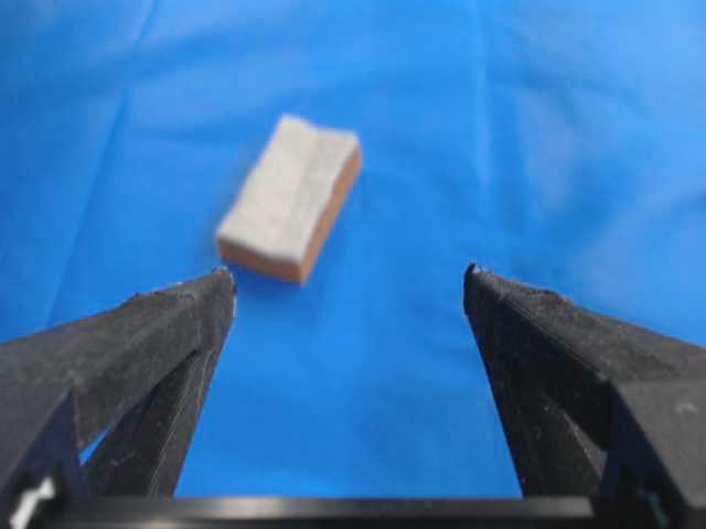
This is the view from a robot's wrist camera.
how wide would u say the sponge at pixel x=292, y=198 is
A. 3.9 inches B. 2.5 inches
B
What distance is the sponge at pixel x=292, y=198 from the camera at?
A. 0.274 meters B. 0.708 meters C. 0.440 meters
C
